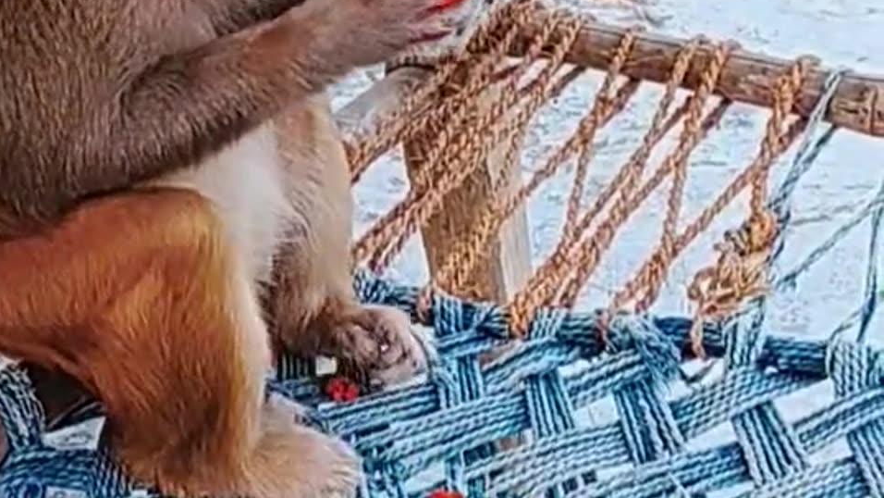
Prompt: Tell me how far it is between the spot at x=632, y=356 and the rope knot at x=732, y=273. I need it in meters.
Response: roughly 0.08 m

Prompt: How far does the rope knot at x=732, y=273 lie from the point of view of this shot, in meters?
Response: roughly 1.58 m

Prompt: How far from the camera would you say the spot at x=304, y=315 is, in meters?
Response: roughly 1.62 m

